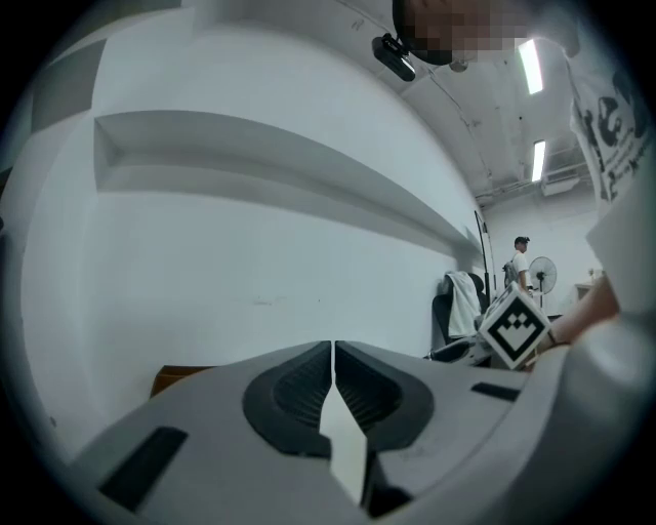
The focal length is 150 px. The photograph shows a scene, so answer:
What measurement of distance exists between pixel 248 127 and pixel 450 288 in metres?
1.264

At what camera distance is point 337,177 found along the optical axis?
520 mm

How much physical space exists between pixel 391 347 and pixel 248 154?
37.07 inches

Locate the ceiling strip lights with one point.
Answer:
[530, 65]

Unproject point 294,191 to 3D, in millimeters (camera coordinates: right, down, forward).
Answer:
(-114, -233, 480)

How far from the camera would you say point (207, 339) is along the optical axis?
1.009 ft

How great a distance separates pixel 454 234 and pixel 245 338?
4.811 ft

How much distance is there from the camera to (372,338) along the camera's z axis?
1.936 feet

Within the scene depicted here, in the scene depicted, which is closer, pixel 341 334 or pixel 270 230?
pixel 270 230

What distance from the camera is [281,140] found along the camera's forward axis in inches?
13.69

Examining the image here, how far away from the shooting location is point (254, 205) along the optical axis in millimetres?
410

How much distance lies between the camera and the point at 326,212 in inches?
21.10

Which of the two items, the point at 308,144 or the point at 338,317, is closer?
the point at 308,144

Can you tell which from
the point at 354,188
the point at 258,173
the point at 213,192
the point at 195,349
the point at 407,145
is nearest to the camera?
the point at 195,349

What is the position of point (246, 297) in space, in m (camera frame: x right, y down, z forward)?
(-0.219, 0.096, 0.376)

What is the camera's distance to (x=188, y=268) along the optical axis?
306 mm

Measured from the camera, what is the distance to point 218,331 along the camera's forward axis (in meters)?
0.327

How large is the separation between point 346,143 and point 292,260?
1.333 feet
